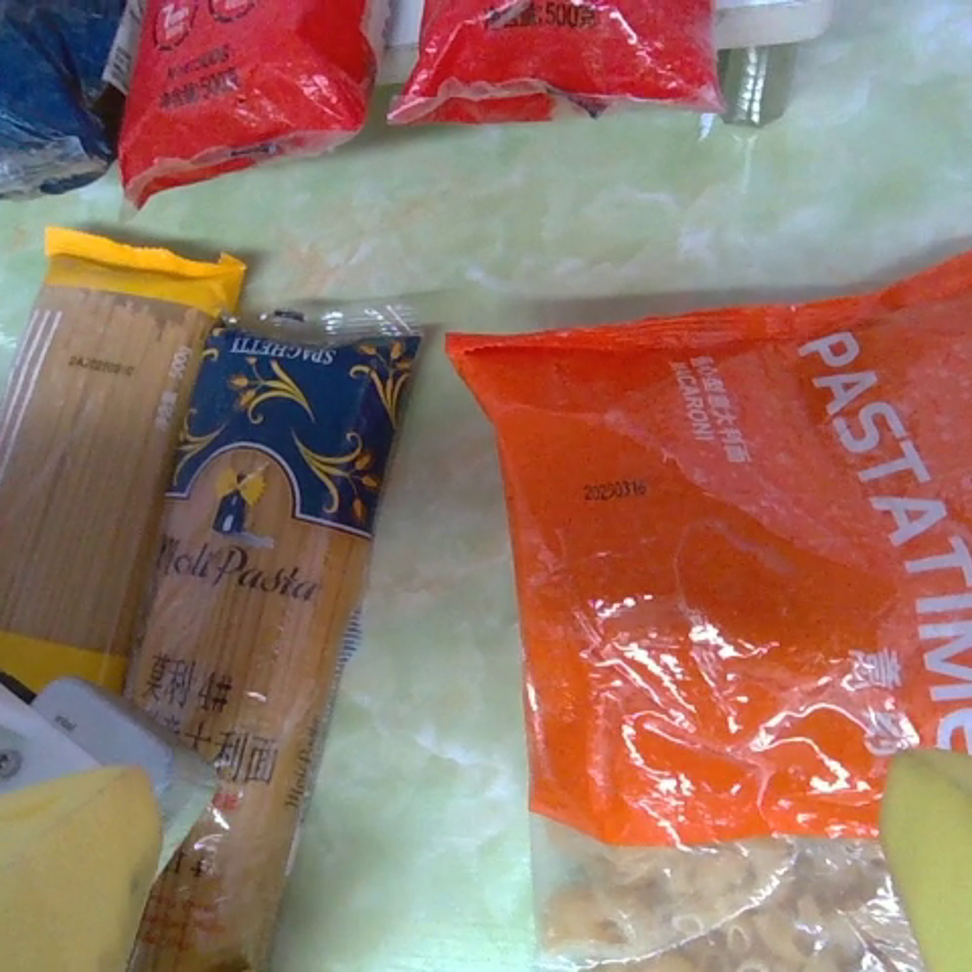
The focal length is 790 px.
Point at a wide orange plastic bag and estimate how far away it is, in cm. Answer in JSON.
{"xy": [811, 541], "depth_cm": 19.2}
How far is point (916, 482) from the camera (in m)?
0.198
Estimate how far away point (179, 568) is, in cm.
26.2
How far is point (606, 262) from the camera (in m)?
0.288
